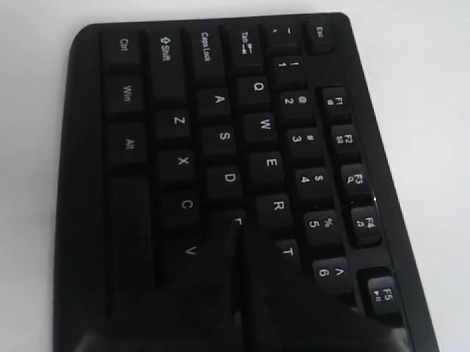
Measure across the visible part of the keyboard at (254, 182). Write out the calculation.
Actual size ≈ 14.4 cm
Opposite edges: (59, 182), (392, 182)
Size in the image = 392 - 59 = 333 px
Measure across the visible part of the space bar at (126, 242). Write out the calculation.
Actual size ≈ 1.6 cm
Opposite edges: (110, 243), (151, 242)
Size in the image = √((151 - 110)² + (243 - 242)²) = 41 px
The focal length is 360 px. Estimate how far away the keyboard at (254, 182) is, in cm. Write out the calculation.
Distance = focal length · actual size / size in the image = 360 · 14.4 / 333 = 15.6 cm
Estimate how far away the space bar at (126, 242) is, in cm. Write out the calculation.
Distance = focal length · actual size / size in the image = 360 · 1.6 / 41 = 14.0 cm
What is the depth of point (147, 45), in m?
0.17
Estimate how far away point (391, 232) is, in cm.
15.4
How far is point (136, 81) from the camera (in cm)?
16.2
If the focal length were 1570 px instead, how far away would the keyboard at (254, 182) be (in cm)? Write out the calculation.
Distance = focal length · actual size / size in the image = 1570 · 14.4 / 333 = 67.9 cm
